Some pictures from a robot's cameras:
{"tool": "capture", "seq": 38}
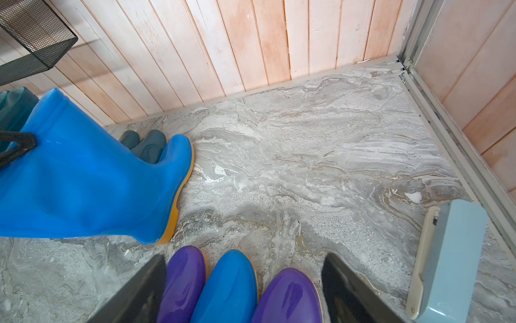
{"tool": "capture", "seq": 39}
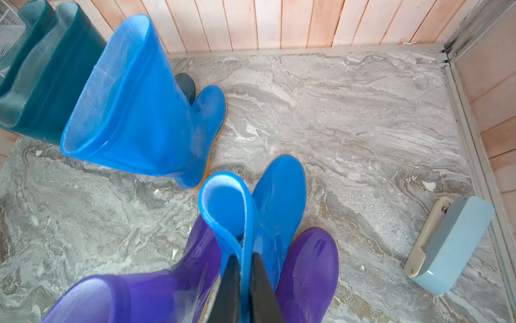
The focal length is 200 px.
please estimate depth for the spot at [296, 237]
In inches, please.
~14.3 in.
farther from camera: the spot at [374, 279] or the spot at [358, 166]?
The spot at [358, 166].
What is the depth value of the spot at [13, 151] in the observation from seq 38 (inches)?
~6.8 in.
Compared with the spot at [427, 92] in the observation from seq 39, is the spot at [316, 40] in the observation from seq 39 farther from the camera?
Yes.
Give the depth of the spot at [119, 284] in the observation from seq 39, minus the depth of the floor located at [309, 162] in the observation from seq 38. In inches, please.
-10.7 in.
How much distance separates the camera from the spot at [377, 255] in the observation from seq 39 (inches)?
~14.3 in.
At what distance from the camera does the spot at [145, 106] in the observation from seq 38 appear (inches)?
~24.0 in.
